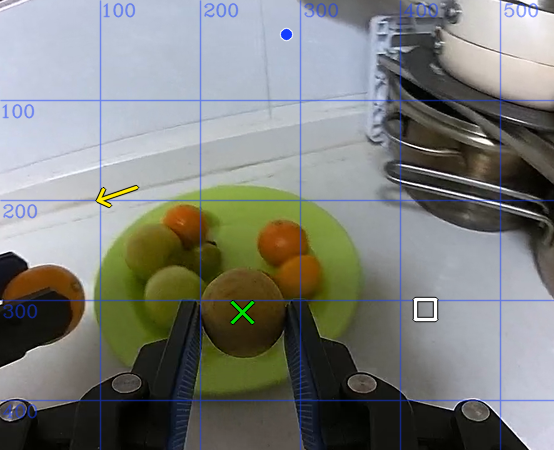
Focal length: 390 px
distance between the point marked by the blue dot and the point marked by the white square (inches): 12.4
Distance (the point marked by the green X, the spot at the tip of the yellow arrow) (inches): 15.0
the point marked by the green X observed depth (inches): 4.3
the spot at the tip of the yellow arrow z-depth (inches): 16.8
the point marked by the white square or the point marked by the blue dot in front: point marked by the white square
